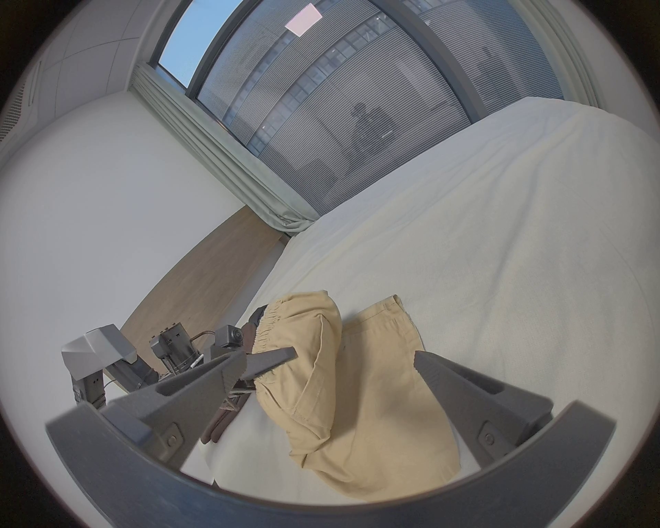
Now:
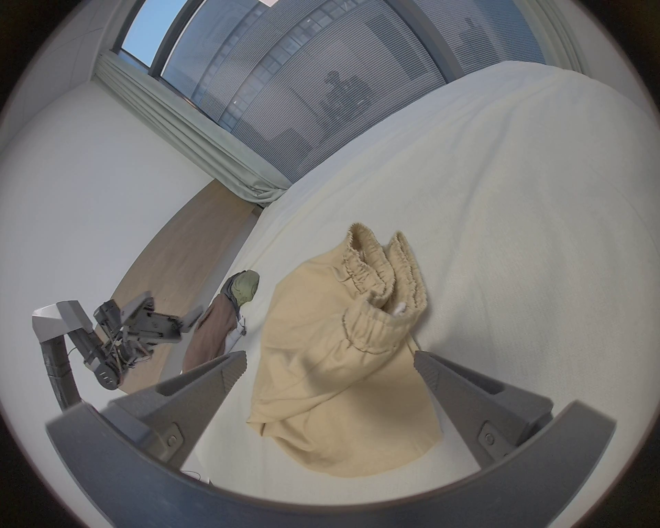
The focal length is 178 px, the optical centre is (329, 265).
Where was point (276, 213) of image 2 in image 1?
[305, 247]
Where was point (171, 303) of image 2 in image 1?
[194, 322]
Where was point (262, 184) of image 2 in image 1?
[291, 214]
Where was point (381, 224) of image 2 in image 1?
[420, 285]
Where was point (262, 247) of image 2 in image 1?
[292, 281]
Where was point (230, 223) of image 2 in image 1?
[258, 249]
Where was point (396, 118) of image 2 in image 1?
[425, 160]
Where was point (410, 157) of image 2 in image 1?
[444, 213]
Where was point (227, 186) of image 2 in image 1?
[258, 213]
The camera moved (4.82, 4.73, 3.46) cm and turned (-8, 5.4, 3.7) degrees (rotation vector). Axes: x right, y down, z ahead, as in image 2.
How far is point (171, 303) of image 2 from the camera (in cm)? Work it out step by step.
Same point in image 1: (194, 322)
Lens distortion: too large to triangulate
Depth by eye ≈ 72.5 cm
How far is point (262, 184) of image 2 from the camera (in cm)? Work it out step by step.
Same point in image 1: (291, 214)
Lens distortion: too large to triangulate
Depth by eye ≈ 119.7 cm
